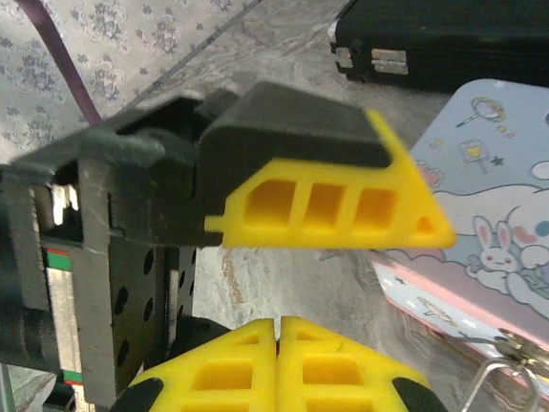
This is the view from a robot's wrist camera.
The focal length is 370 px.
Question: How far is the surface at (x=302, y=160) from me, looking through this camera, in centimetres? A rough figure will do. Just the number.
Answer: 7

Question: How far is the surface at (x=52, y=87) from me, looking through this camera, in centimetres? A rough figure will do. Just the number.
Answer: 51

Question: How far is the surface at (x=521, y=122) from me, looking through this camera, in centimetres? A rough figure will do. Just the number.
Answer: 19

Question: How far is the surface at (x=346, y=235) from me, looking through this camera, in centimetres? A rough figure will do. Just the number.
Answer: 8

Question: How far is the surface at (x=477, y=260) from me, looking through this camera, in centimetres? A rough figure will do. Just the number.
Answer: 16

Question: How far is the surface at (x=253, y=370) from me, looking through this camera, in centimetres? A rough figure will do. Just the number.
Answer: 7

